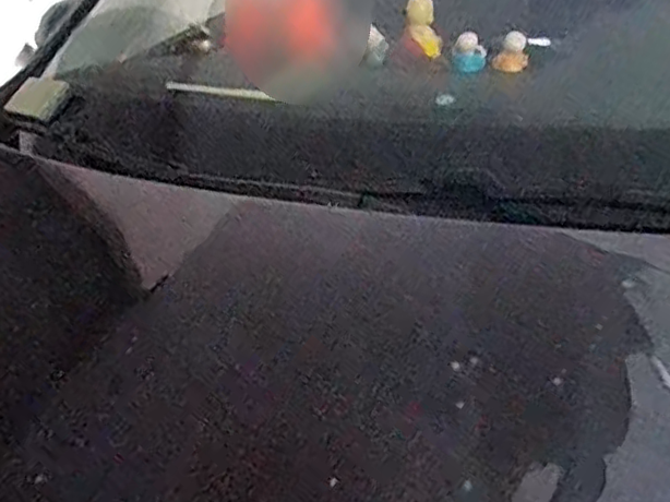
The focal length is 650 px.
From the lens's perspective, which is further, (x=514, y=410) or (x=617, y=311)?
(x=617, y=311)

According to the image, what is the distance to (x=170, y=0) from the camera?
1414mm

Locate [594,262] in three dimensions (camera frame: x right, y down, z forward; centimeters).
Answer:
(19.2, 0.8, 48.4)

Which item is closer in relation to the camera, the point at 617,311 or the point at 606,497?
the point at 606,497

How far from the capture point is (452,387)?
40.8 cm

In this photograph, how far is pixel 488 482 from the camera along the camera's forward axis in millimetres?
355

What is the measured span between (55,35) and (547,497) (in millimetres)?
1167

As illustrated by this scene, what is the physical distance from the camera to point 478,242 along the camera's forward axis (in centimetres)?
52.0

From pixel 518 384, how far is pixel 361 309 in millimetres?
134

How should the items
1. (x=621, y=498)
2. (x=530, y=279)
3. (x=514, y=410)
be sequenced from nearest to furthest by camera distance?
1. (x=621, y=498)
2. (x=514, y=410)
3. (x=530, y=279)

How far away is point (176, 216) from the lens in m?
0.733

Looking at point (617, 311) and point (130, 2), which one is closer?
point (617, 311)

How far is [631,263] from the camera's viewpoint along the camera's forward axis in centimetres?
47.7

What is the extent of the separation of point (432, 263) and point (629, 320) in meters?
0.146

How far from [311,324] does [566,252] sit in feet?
0.663

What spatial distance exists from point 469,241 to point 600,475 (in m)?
0.219

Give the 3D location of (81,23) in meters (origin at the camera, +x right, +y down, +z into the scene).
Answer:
(-0.470, -0.421, 1.208)

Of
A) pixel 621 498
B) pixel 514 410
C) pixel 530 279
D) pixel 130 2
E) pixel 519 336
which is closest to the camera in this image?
pixel 621 498

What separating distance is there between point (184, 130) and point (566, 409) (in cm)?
65.2

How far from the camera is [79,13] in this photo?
3.935 ft

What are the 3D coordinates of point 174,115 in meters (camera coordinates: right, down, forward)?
(-0.223, -0.189, 0.906)

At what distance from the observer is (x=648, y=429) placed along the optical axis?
36.0cm

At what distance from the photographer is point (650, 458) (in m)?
0.346
